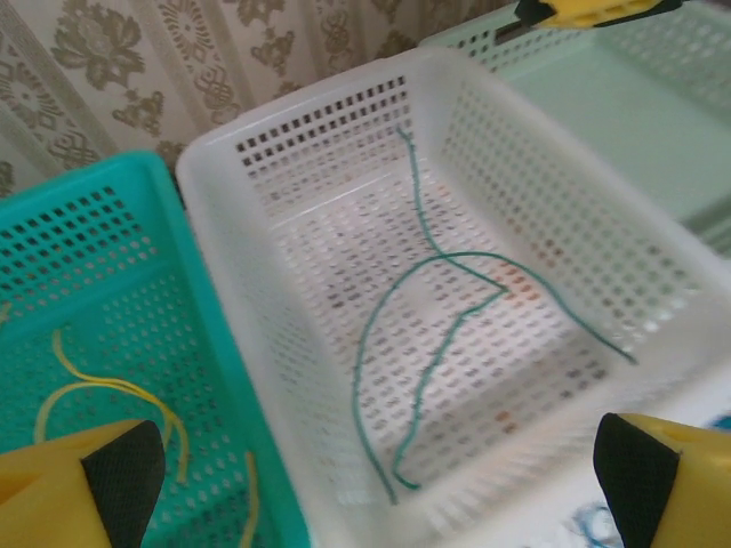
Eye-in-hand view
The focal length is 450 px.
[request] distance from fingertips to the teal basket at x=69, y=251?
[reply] Roughly 392 millimeters.
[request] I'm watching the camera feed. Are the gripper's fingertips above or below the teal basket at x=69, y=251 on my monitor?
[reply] Below.
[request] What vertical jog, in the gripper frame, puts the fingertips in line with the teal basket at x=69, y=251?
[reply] 76 millimeters down.
